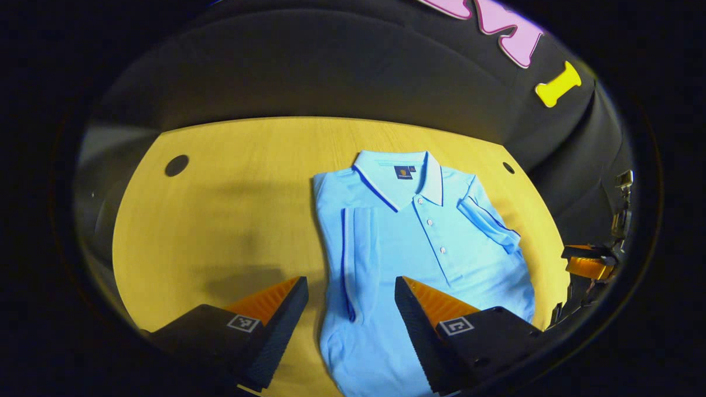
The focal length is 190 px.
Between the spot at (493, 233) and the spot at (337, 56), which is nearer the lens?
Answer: spot at (337, 56)
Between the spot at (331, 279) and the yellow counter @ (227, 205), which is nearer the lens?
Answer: spot at (331, 279)
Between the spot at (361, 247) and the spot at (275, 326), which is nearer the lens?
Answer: spot at (275, 326)
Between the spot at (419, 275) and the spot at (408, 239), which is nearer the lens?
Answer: spot at (419, 275)
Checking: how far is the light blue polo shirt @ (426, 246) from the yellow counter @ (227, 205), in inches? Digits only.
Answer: 10.6
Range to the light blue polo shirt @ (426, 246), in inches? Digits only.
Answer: 8.9
